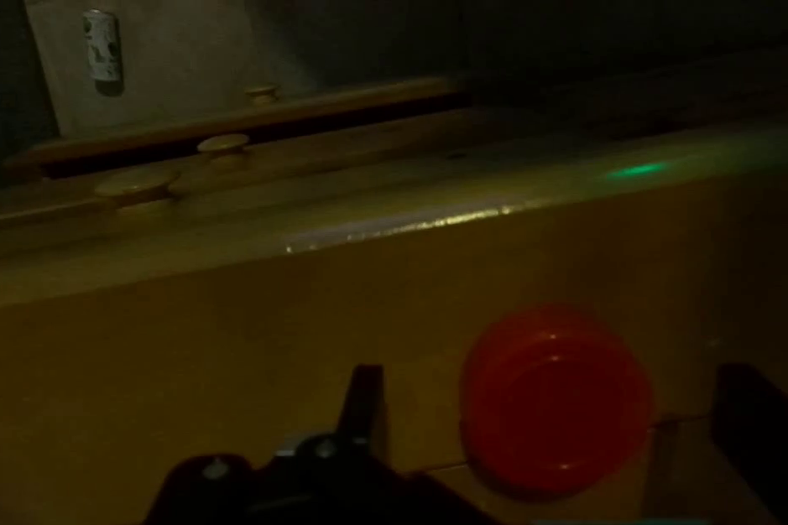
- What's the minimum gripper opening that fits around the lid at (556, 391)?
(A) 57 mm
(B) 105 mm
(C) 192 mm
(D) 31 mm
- A
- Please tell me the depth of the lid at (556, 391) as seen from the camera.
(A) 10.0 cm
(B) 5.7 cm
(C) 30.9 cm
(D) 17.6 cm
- D
